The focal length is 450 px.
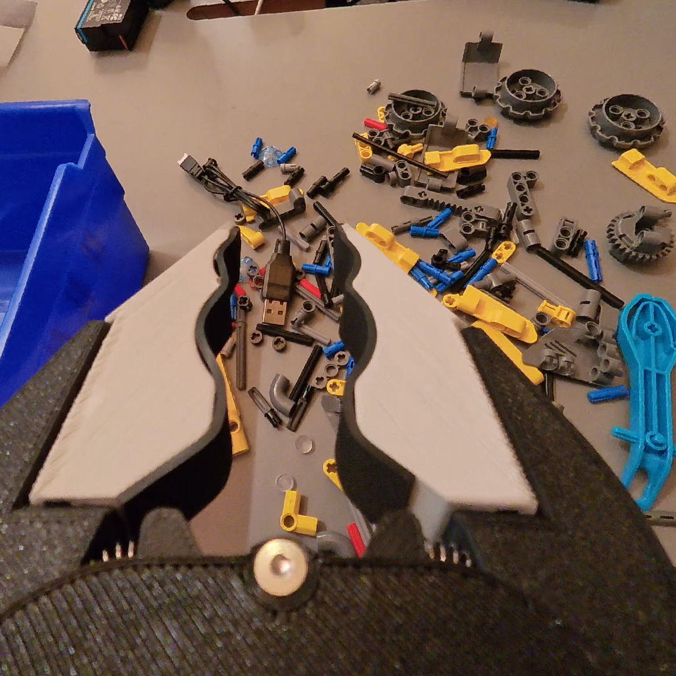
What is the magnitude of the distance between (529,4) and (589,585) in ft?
1.322

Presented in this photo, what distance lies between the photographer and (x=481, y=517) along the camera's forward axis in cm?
6.8

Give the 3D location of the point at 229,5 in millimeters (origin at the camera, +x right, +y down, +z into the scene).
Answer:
(-93, -284, 346)

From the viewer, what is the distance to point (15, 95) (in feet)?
1.032

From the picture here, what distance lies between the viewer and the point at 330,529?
8.27 inches

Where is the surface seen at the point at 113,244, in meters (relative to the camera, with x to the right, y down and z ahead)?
(-0.112, -0.047, 0.209)

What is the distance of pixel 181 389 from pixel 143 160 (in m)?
0.270

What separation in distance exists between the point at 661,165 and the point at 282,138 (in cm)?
22.7

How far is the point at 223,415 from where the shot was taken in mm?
75

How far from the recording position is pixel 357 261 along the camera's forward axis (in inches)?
4.61

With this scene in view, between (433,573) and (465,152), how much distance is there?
0.260 metres

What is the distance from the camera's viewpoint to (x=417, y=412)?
80 millimetres

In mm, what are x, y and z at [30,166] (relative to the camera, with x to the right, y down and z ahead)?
(-152, -84, 197)

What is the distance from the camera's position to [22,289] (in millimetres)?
139

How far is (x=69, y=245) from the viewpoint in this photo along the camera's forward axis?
16.7cm

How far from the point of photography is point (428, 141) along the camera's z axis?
279 mm
